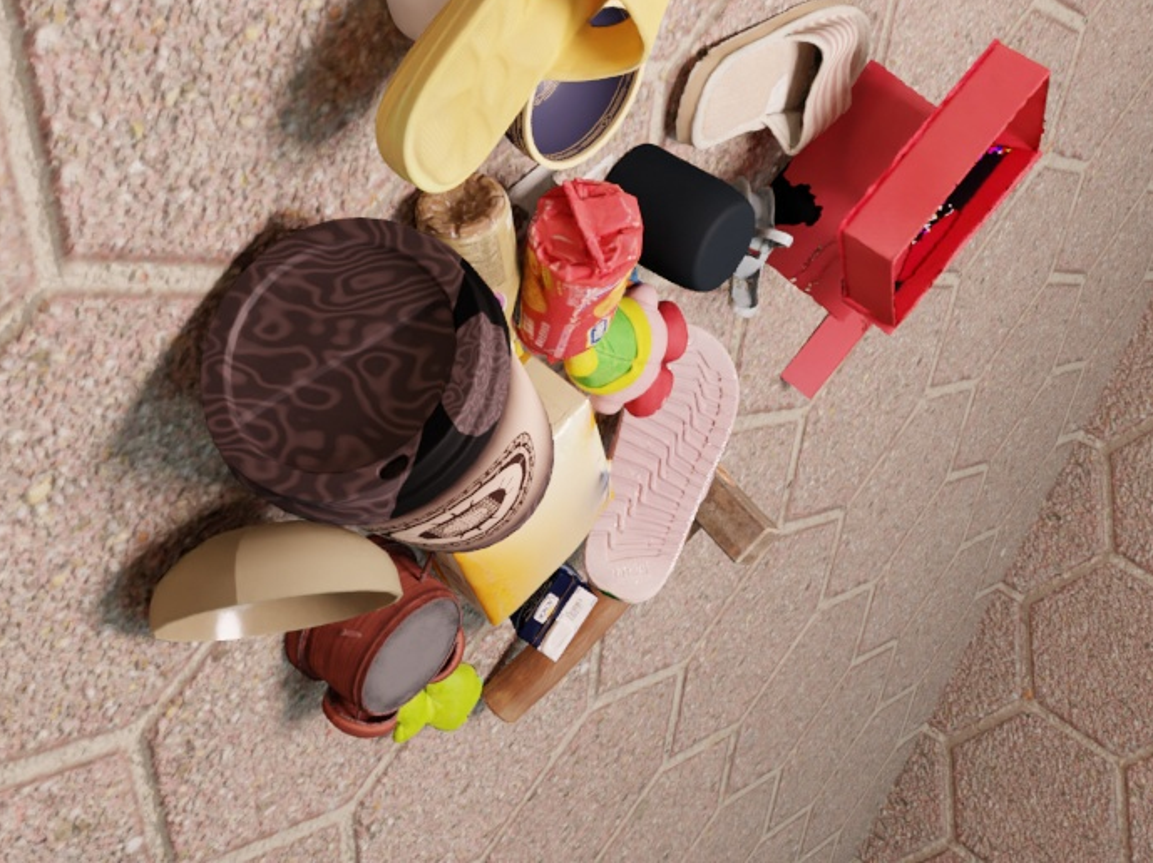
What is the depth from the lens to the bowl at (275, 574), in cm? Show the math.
Edge pixels: (148, 604), (394, 562)
Real size across the view ≈ 15.3 cm
Size in the image = √((394 − 148)² + (604 − 562)²) = 250 px
Focal length ≈ 1540 px
Distance from the camera = focal length × real size / size in the image = 1540 × 15.3 / 250 = 94.2 cm
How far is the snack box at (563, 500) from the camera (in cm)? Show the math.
Edge pixels: (584, 395), (480, 612)
Real size across the view ≈ 17.9 cm
Size in the image = √((584 − 480)² + (612 − 395)²) = 241 px
Distance from the camera = focal length × real size / size in the image = 1540 × 17.9 / 241 = 114.4 cm
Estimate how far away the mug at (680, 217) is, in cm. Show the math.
Edge pixels: (605, 177), (747, 250)
Real size across the view ≈ 12.0 cm
Size in the image = √((747 − 605)² + (250 − 177)²) = 160 px
Distance from the camera = focal length × real size / size in the image = 1540 × 12.0 / 160 = 115.5 cm
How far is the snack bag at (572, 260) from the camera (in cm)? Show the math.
Edge pixels: (609, 182), (537, 356)
Real size across the view ≈ 12.7 cm
Size in the image = √((609 − 537)² + (356 − 182)²) = 188 px
Distance from the camera = focal length × real size / size in the image = 1540 × 12.7 / 188 = 104.0 cm
